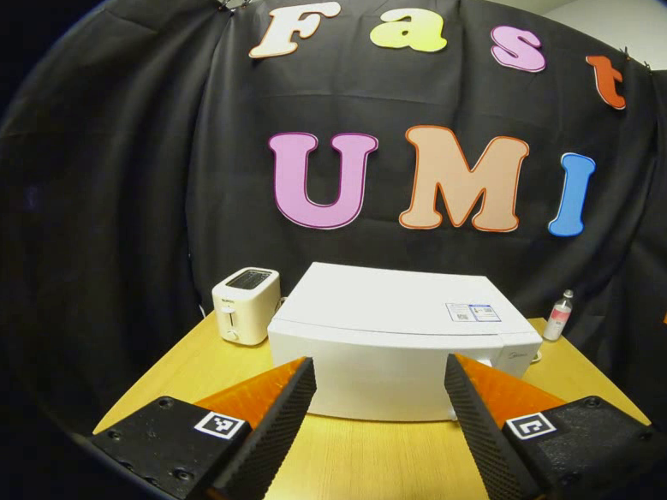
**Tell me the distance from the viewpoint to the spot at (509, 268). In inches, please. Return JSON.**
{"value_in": 25.6}

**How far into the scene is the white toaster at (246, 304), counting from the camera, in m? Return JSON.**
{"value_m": 0.586}

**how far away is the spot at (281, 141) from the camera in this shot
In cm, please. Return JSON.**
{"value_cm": 71.1}

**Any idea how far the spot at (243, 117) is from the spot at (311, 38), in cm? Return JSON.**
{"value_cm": 36.5}

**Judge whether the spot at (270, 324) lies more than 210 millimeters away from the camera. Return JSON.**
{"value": true}

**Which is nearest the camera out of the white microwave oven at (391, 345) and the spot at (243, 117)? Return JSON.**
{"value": "white microwave oven at (391, 345)"}

